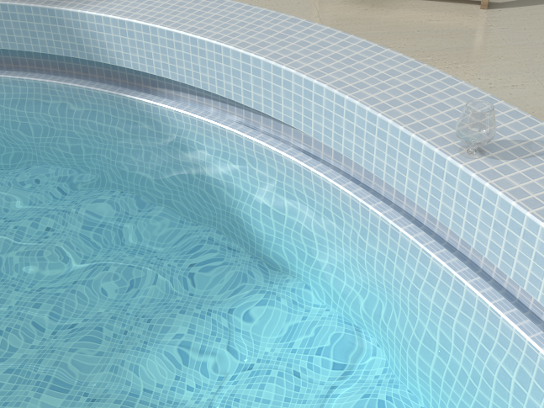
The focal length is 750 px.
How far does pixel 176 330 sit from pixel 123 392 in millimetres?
240

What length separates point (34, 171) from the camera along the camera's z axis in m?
2.60

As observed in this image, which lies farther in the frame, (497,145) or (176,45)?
(176,45)

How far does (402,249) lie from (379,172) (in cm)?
25

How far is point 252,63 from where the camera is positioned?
8.43 ft

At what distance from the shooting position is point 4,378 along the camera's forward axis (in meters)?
1.81

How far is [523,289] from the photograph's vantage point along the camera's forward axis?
2.03m

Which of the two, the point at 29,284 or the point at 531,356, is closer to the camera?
the point at 531,356

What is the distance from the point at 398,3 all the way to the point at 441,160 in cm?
131

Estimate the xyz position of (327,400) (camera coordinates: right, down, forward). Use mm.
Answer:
(131, 466, 1751)

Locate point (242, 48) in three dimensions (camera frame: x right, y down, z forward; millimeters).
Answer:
(-102, -533, 2592)

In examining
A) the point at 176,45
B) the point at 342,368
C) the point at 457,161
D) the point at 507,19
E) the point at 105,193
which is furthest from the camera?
the point at 507,19

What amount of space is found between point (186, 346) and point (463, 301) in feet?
2.48

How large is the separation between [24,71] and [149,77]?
24.5 inches

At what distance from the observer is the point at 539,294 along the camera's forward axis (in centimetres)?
182

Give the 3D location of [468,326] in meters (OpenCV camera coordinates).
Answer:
(0.51, 0.32, 1.95)

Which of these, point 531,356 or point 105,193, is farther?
point 105,193

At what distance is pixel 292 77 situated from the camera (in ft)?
8.06

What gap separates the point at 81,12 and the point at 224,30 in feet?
2.03

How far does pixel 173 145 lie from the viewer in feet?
8.94

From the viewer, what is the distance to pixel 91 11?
291 centimetres

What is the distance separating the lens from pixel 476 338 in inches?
75.5

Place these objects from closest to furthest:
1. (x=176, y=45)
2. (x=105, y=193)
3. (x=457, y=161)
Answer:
(x=457, y=161)
(x=105, y=193)
(x=176, y=45)
